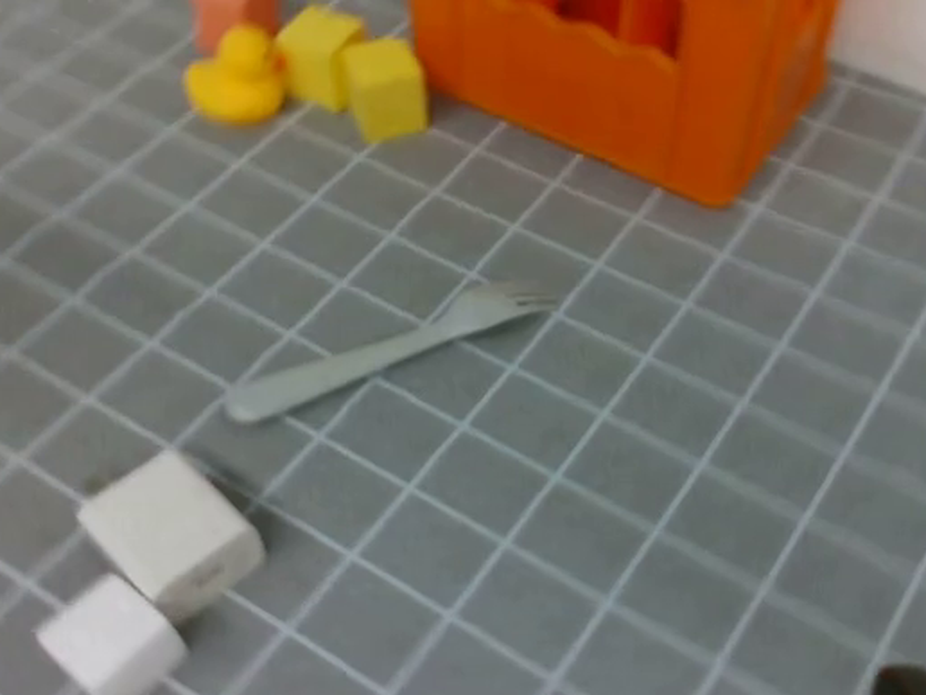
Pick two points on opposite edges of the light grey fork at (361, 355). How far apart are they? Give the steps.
Actual size ≈ 15.6 cm
Edge pixels: (227, 408), (535, 289)
Size in pixels = √((535 - 227)² + (408 - 289)²) = 330 px
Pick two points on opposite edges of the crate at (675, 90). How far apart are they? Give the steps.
Actual size ≈ 18.5 cm
Edge pixels: (467, 102), (808, 102)
Size in pixels = 808 - 467 = 341 px
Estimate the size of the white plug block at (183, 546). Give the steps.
Actual size ≈ 5.9 cm
Edge pixels: (120, 480), (225, 590)
Size in pixels = √((225 - 120)² + (590 - 480)²) = 152 px
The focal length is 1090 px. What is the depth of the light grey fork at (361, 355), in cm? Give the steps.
Depth = focal length × actual size / size in pixels = 1090 × 15.6 / 330 = 51.5 cm
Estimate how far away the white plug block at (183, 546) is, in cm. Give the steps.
Depth = focal length × actual size / size in pixels = 1090 × 5.9 / 152 = 42.3 cm
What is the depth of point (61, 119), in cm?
59.9
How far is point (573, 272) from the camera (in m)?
0.534
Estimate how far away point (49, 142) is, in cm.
58.8
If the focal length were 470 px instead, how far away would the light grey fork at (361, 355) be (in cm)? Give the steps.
Depth = focal length × actual size / size in pixels = 470 × 15.6 / 330 = 22.2 cm
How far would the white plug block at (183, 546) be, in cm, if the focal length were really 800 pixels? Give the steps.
Depth = focal length × actual size / size in pixels = 800 × 5.9 / 152 = 31.1 cm
